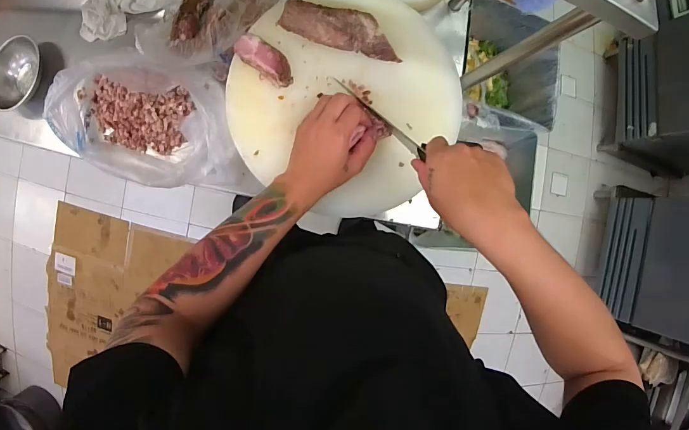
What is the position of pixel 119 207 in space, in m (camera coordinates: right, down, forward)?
(-0.880, -0.005, 1.357)

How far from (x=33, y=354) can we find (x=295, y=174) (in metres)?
1.63

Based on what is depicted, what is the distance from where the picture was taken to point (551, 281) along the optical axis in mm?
346

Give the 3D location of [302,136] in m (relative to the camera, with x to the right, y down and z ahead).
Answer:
(-0.056, -0.103, 0.508)

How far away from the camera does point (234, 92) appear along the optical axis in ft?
1.79

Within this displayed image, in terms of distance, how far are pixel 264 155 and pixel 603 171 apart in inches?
72.18

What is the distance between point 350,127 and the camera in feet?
1.64

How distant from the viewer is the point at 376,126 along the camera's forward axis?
550mm

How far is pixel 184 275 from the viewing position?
1.368 feet

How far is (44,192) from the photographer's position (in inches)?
49.26

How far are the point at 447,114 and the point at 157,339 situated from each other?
1.661 ft

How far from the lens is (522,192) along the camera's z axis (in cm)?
96.5

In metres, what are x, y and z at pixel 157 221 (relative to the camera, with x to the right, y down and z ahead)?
(-0.725, 0.042, 1.402)

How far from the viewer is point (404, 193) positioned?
0.59m

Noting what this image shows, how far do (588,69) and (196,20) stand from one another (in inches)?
72.92

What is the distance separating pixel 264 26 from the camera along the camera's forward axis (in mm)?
540

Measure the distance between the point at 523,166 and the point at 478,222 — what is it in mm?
699

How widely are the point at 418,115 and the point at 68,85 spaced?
0.58 m
